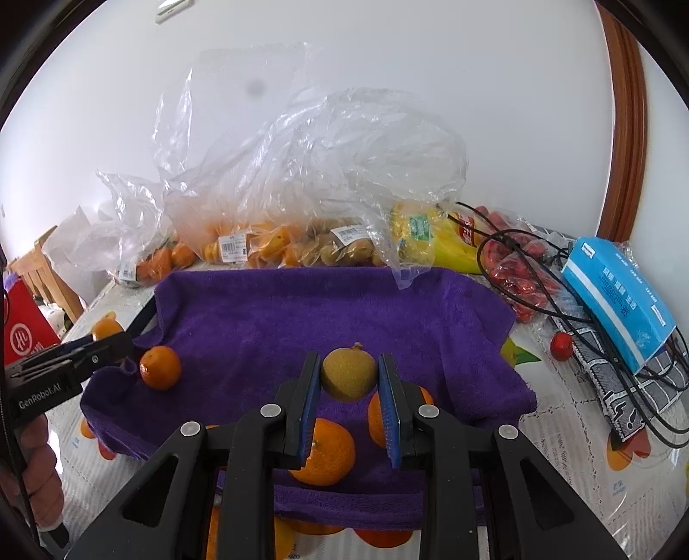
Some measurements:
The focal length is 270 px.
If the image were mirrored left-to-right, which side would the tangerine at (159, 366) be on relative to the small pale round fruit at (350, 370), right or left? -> Right.
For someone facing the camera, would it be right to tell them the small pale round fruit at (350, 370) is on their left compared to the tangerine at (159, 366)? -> Yes.
